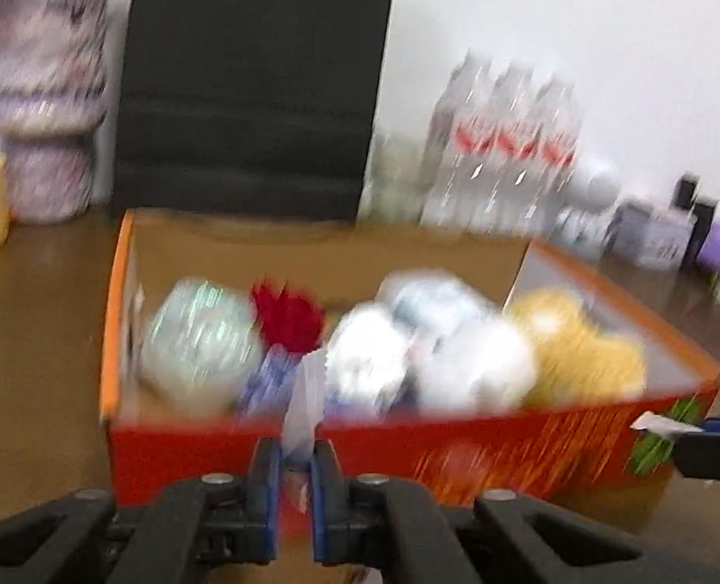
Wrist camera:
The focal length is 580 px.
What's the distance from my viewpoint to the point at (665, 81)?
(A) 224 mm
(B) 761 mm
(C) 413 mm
B
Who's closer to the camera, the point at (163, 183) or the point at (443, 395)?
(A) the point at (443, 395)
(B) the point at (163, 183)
A
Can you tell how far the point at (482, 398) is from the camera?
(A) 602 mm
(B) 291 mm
B
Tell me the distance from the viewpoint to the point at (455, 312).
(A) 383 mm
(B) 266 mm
A
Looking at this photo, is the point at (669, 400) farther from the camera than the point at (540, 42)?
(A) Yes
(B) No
B
